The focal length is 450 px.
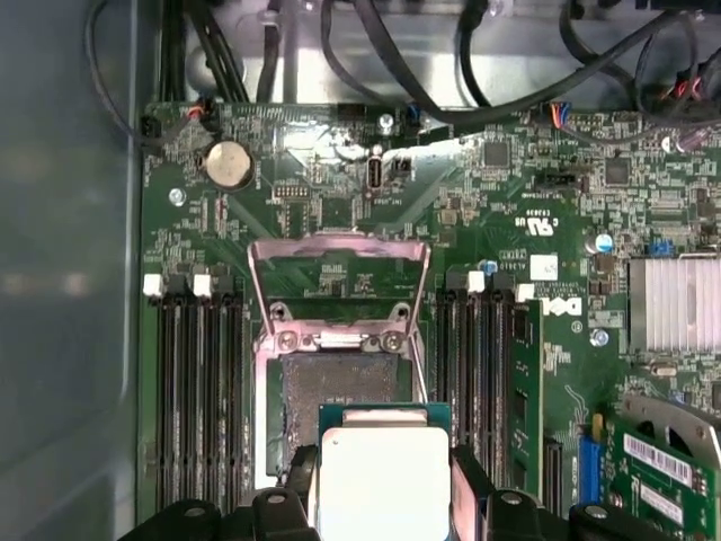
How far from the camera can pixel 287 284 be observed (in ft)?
0.669

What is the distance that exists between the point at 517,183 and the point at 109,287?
0.606ft

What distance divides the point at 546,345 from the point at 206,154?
0.586 ft

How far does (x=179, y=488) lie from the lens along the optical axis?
0.198 m

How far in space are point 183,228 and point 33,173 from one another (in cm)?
7.1

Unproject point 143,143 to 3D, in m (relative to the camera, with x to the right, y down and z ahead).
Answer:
(-0.093, -0.057, 0.191)

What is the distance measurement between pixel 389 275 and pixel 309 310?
40 millimetres

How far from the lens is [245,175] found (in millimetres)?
198

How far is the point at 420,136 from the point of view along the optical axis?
20.8 cm

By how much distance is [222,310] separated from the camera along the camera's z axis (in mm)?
199

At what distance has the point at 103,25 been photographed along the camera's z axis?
0.172m

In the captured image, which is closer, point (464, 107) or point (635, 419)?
point (635, 419)

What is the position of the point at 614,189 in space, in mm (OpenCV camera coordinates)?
(122, -41, 211)

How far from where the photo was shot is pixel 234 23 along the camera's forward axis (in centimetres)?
22.3

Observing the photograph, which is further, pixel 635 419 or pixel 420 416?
pixel 635 419

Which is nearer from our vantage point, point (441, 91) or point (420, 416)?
point (420, 416)

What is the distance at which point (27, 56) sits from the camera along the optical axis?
0.437 ft
